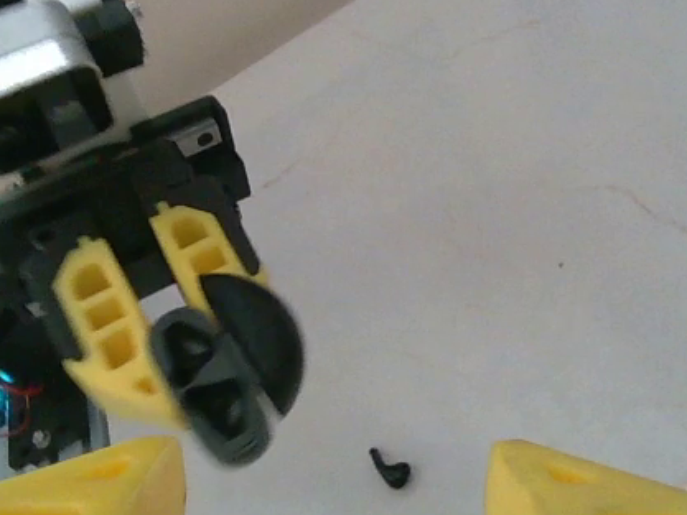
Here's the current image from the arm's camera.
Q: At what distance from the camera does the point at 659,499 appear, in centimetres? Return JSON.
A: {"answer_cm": 7.3}
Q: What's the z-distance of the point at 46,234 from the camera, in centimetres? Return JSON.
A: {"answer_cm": 20.7}
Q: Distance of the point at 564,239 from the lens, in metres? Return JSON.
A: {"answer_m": 0.434}
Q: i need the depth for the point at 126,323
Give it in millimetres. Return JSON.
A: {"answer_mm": 195}
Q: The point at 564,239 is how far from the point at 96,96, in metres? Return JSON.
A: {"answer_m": 0.337}
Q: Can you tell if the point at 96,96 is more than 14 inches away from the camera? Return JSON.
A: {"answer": false}
